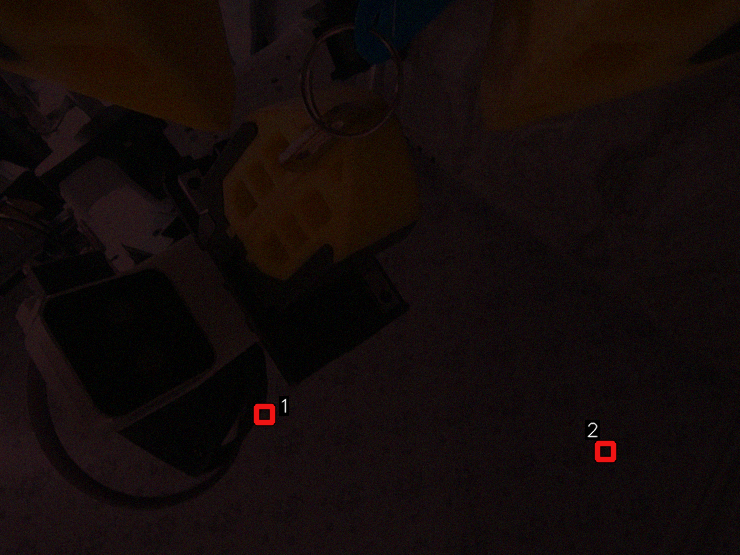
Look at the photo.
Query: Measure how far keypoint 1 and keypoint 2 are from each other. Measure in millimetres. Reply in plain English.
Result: 525 mm or so.
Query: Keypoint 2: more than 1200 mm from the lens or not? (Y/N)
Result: N
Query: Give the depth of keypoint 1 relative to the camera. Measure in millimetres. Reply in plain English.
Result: About 675 mm.
